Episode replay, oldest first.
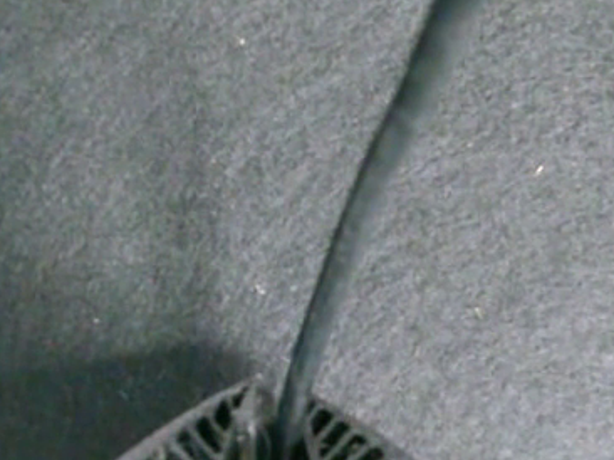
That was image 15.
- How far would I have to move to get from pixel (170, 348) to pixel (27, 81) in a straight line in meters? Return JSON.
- {"answer_m": 0.063}
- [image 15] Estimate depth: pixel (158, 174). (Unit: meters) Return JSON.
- {"answer_m": 0.153}
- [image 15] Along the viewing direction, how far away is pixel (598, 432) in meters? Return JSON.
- {"answer_m": 0.141}
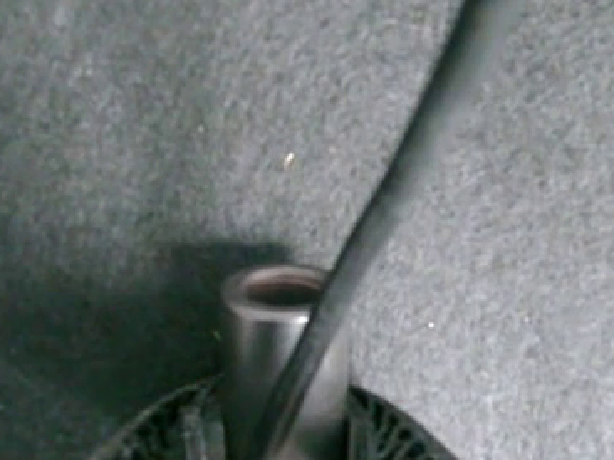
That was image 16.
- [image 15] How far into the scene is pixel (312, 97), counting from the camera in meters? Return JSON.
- {"answer_m": 0.157}
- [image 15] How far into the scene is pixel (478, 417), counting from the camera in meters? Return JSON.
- {"answer_m": 0.142}
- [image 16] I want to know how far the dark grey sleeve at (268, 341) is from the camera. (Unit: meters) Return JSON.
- {"answer_m": 0.105}
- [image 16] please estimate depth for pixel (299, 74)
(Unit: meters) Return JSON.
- {"answer_m": 0.120}
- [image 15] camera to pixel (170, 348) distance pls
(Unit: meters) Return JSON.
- {"answer_m": 0.146}
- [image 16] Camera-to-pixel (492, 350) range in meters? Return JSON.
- {"answer_m": 0.126}
